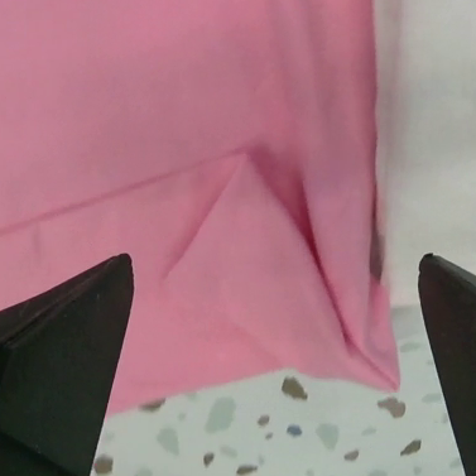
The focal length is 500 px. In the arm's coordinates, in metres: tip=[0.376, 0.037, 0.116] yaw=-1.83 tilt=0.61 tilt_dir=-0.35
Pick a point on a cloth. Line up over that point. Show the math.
Cloth: pixel (105, 77)
Going straight down, the gripper lands at: (264, 189)
Offset right in the image ≈ -0.073 m
Offset up in the image ≈ 0.055 m
Image right, in the arm's axes = (cos(yaw), sin(yaw)) = (cos(-1.83), sin(-1.83)) = (-0.256, -0.967)
Image up, in the arm's axes = (-sin(yaw), cos(yaw)) = (0.967, -0.256)
Move = offset right × image right + offset up × image up = -0.073 × (-0.256, -0.967) + 0.055 × (0.967, -0.256) = (0.072, 0.057) m
Goal = tip + move = (0.376, 0.037) + (0.072, 0.057) = (0.448, 0.094) m
Length of the move = √(0.072² + 0.057²) = 0.092 m
Lined up already (within 0.02 m)? 0.092 ≥ 0.02, so no
